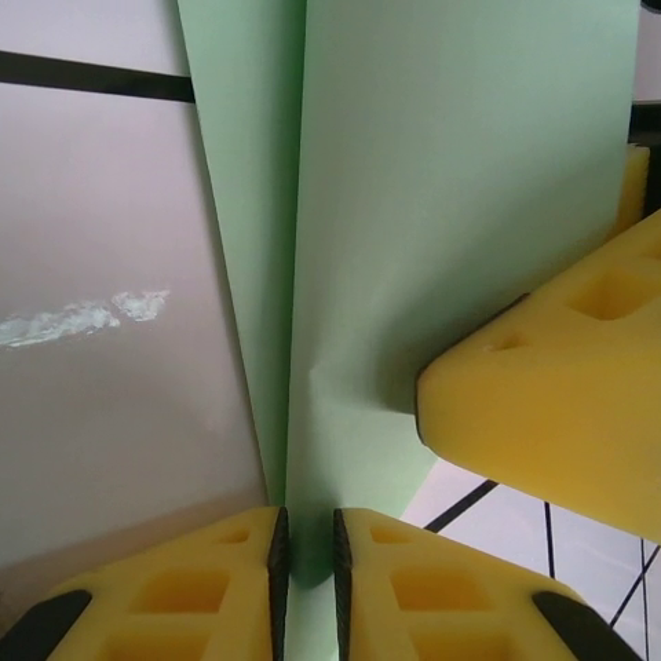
In gripper-forward terms, how far away is the green paper seen at 243,42 from the tips (m)? Number only.
0.033
What's the left-right and up-down distance between where the gripper is pointing and the mint-green paper sheet seen at 466,120 (m)? Number only. Positive means right and up.
0.026, 0.064
Robot, how far forward along the approach axis is the mint-green paper sheet seen at 466,120 from your fingertips (m)? Number only.
0.029
